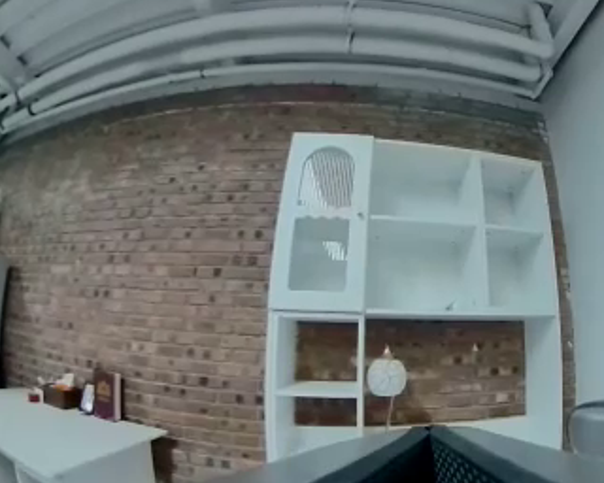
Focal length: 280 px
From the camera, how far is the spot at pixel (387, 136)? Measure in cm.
Looks like 139.2 cm.

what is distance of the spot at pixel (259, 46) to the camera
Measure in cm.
Around 139.0 cm.

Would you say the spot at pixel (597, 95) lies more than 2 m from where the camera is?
No

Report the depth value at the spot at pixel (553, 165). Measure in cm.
That's 116.4 cm.

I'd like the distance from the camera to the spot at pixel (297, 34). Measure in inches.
Looks like 53.6 in.

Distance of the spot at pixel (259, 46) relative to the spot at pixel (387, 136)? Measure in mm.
roughly 793 mm

